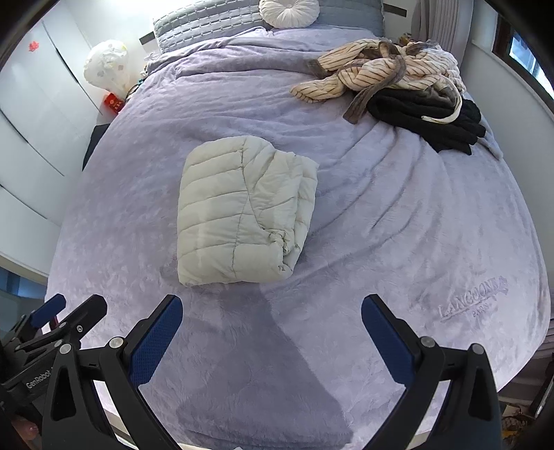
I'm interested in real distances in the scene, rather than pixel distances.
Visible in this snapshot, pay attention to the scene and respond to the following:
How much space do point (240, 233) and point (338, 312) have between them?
0.697 feet

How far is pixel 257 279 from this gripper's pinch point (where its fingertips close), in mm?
172

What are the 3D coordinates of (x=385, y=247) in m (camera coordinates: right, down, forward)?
(0.216, 0.020, 0.362)

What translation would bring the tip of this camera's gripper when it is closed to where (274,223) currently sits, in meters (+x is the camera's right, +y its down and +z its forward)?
(0.004, -0.058, 0.191)

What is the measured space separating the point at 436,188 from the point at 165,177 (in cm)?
69.6

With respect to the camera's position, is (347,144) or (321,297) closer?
(321,297)

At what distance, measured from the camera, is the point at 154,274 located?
42.3 cm

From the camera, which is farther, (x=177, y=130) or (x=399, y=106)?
(x=177, y=130)

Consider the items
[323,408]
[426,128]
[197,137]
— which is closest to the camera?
[323,408]

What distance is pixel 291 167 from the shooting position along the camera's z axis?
1.106 feet

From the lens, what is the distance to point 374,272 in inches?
13.89

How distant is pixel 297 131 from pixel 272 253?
0.389 metres

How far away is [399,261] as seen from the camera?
0.348 m

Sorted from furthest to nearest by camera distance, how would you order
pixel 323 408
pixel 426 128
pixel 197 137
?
pixel 197 137
pixel 426 128
pixel 323 408

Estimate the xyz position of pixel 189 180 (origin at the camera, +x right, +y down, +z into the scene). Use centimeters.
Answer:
(-15.9, -11.0, 38.5)

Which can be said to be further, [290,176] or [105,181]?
[105,181]

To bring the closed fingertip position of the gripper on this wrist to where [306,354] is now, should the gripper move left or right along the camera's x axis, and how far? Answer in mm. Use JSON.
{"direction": "right", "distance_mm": 59}

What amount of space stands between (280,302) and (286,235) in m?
0.127

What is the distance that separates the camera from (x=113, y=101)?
4.334 feet

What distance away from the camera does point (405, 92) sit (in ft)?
1.329

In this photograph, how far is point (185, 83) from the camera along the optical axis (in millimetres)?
824

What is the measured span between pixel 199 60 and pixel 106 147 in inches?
27.58

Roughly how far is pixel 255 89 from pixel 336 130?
15.53 inches

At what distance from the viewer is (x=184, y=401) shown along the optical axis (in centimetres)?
29.1

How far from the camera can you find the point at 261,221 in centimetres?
32.3

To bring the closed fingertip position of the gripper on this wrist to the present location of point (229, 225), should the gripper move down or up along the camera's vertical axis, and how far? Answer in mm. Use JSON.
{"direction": "up", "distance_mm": 54}

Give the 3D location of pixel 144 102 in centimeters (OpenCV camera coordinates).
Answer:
(-67.5, -71.8, 82.5)
